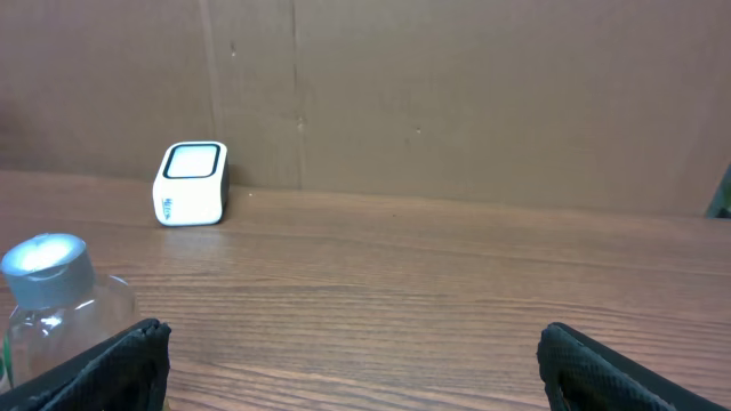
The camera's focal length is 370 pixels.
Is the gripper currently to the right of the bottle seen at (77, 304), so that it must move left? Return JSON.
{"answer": true}
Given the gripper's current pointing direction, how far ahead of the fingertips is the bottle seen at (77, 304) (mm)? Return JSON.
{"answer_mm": 69}
